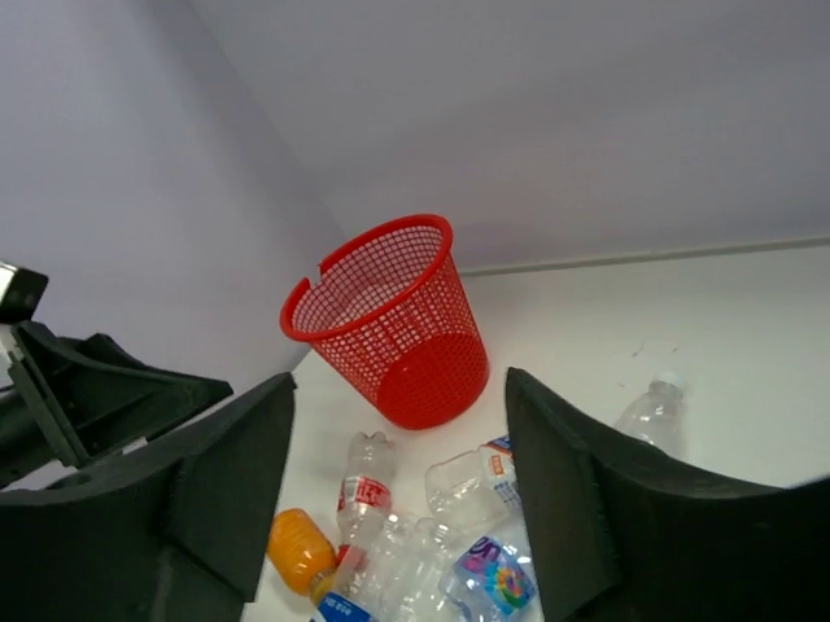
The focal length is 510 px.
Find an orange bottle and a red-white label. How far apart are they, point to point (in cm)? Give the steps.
Orange bottle: pixel (301, 553), depth ≈ 54.7 cm
Red-white label: pixel (367, 491), depth ≈ 58.1 cm
Difference across the image ≈ 8.8 cm
Depth difference = 58.1 - 54.7 = 3.4 cm
Distance = √(difference across the image² + depth difference²) = √(8.8² + 3.4²) = 9.4 cm
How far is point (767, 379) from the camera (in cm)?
51.1
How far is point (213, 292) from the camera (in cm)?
90.5
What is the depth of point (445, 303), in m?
0.592
